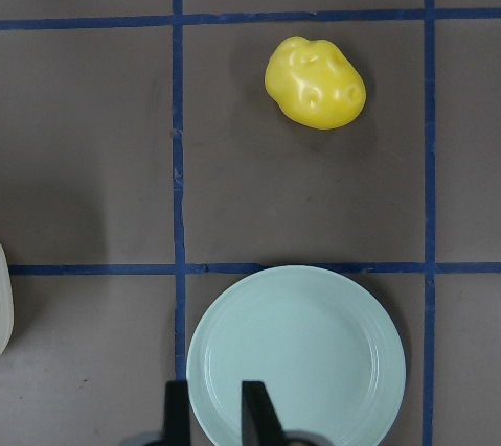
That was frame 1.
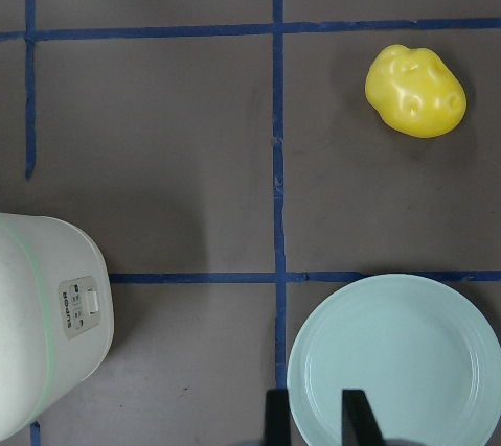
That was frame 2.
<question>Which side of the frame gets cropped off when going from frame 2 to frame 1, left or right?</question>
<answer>Left</answer>
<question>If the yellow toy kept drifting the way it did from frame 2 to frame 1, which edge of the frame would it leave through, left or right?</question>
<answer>Left</answer>
